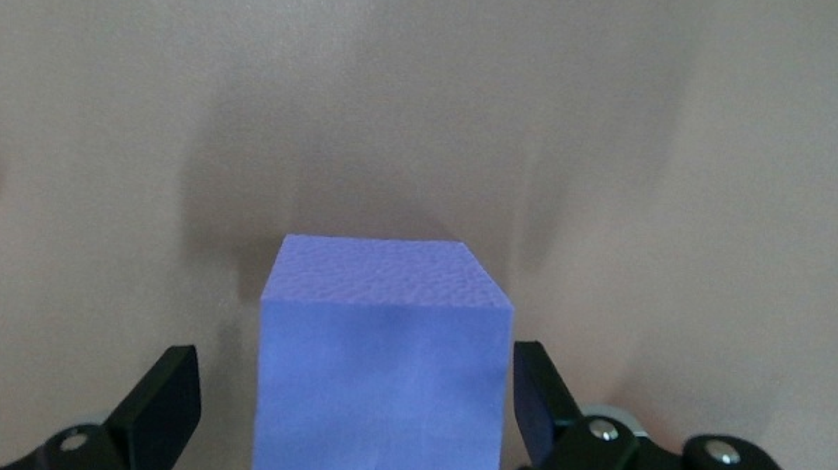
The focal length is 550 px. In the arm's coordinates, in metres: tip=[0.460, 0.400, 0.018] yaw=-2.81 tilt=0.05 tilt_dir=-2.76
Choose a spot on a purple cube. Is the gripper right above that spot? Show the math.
Purple cube: pixel (382, 364)
Going straight down, the gripper lands at: (356, 352)
Offset right in the picture ≈ 0.007 m
Offset up in the picture ≈ 0.019 m (as if seen from straight overhead; perspective puts the point's pixel below the landing spot)
Picture right, in the arm's axes = (cos(yaw), sin(yaw)) = (cos(-2.81), sin(-2.81)) = (-0.946, -0.326)
Picture up, in the arm's axes = (-sin(yaw), cos(yaw)) = (0.326, -0.946)
Move = offset right * picture right + offset up * picture up = 0.007 * (-0.946, -0.326) + 0.019 * (0.326, -0.946) = (0.000, -0.020) m
New position = tip + move = (0.460, 0.400) + (0.000, -0.020) = (0.460, 0.380) m
Length of the move = sqrt(0.000^2 + (-0.020)^2) = 0.02000 m
Lined up (within 0.02 m)? 0.02000 >= 0.02, so no
